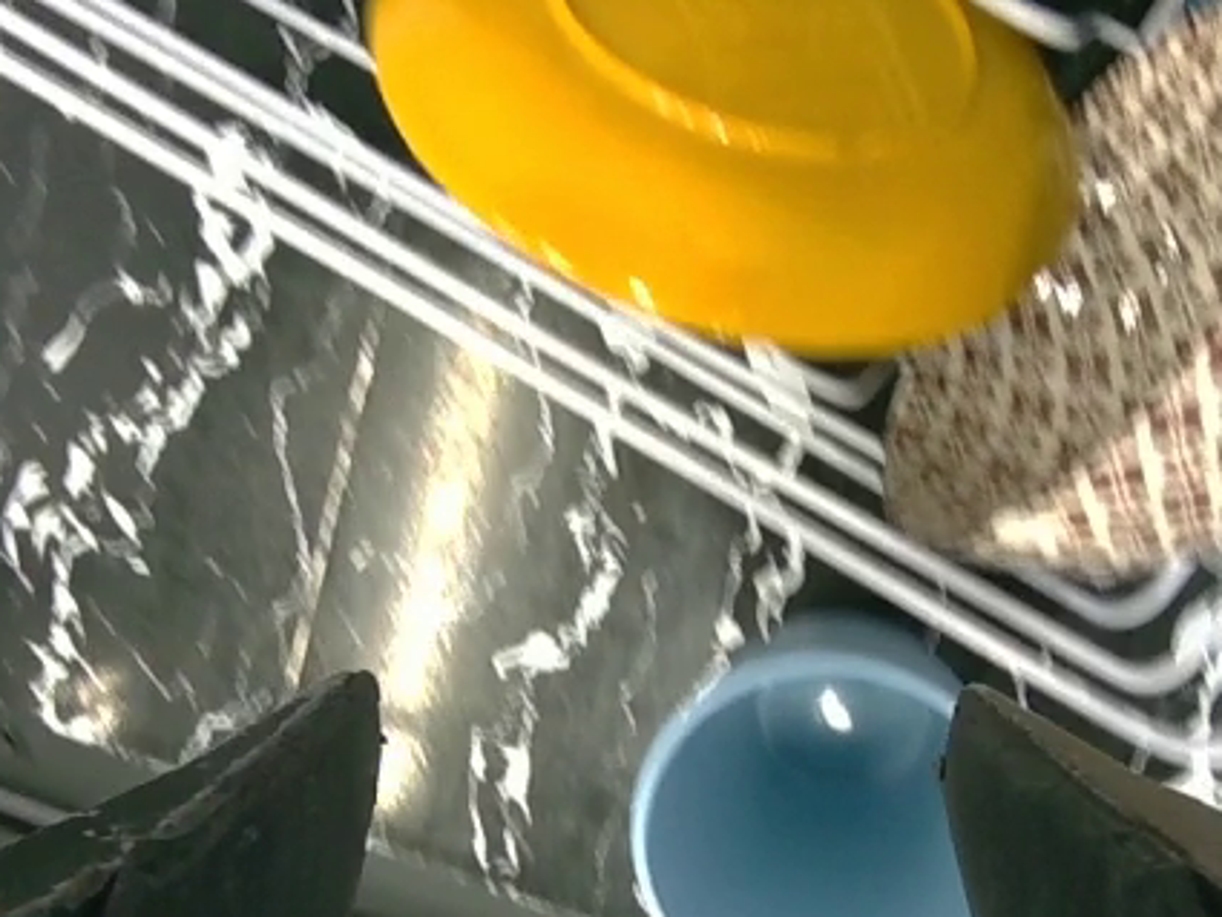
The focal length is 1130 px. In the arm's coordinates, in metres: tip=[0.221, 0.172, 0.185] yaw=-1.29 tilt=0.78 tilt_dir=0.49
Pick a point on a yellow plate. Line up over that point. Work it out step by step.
Yellow plate: at (694, 93)
Where the gripper would land: (783, 562)
Offset right in the image ≈ -0.006 m
Offset up in the image ≈ 0.099 m
Image right, in the arm's axes = (cos(yaw), sin(yaw)) = (cos(-1.29), sin(-1.29)) = (0.277, -0.961)
Image up, in the arm's axes = (-sin(yaw), cos(yaw)) = (0.961, 0.277)
Move = offset right × image right + offset up × image up = -0.006 × (0.277, -0.961) + 0.099 × (0.961, 0.277) = (0.093, 0.033) m
New position = tip + move = (0.221, 0.172) + (0.093, 0.033) = (0.314, 0.205) m
Distance to move = √(0.093² + 0.033²) = 0.099 m
Lined up before the move (within 0.02 m)? 0.099 ≥ 0.02, so no
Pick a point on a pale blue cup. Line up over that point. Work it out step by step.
Pale blue cup: at (797, 869)
Where the gripper would land: (783, 562)
Offset right in the image ≈ 0.009 m
Offset up in the image ≈ -0.069 m
Image right, in the arm's axes = (cos(yaw), sin(yaw)) = (cos(-1.29), sin(-1.29)) = (0.277, -0.961)
Image up, in the arm's axes = (-sin(yaw), cos(yaw)) = (0.961, 0.277)
Move = offset right × image right + offset up × image up = 0.009 × (0.277, -0.961) + (-0.069) × (0.961, 0.277) = (-0.064, -0.028) m
New position = tip + move = (0.221, 0.172) + (-0.064, -0.028) = (0.157, 0.144) m
Distance to move = √((-0.064)² + (-0.028)²) = 0.070 m
Lined up before the move (within 0.02 m)? 0.070 ≥ 0.02, so no
